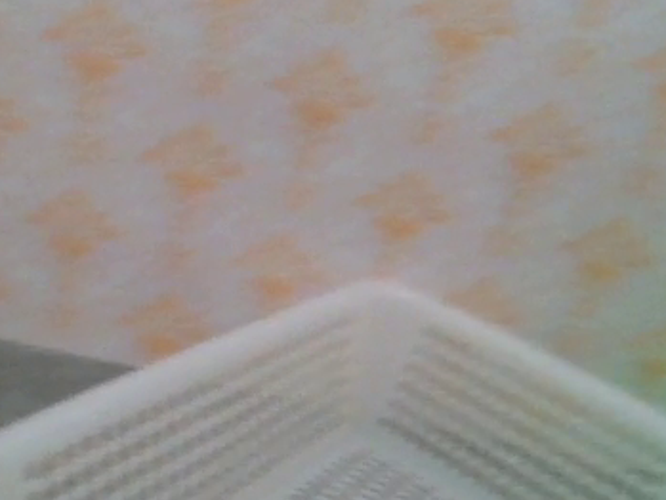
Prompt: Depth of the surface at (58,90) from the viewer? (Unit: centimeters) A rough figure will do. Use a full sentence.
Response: In camera coordinates, the surface at (58,90) has a depth of 46 centimeters.

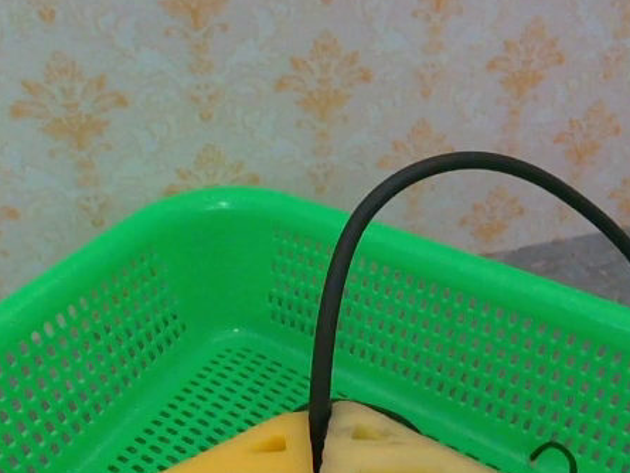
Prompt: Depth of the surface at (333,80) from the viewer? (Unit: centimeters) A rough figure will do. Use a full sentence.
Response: In camera coordinates, the surface at (333,80) has a depth of 34 centimeters.

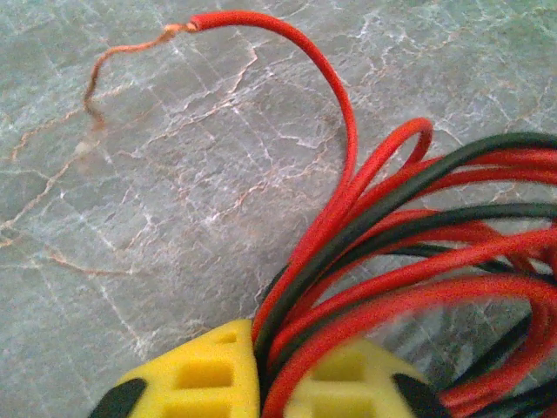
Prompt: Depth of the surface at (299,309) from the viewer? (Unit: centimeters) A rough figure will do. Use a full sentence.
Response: In camera coordinates, the surface at (299,309) has a depth of 8 centimeters.

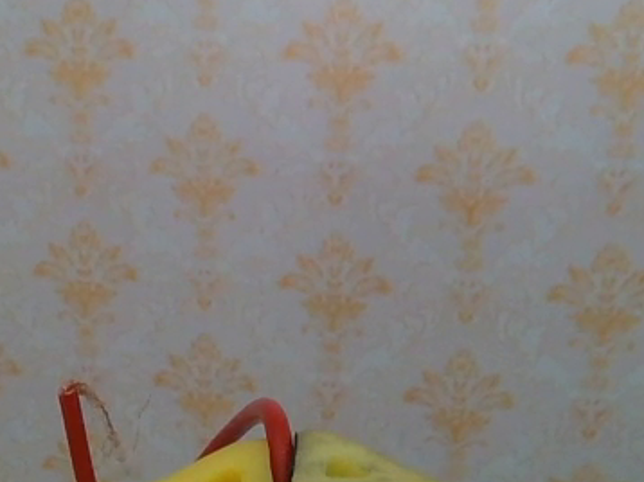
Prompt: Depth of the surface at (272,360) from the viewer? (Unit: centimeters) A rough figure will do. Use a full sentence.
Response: In camera coordinates, the surface at (272,360) has a depth of 40 centimeters.

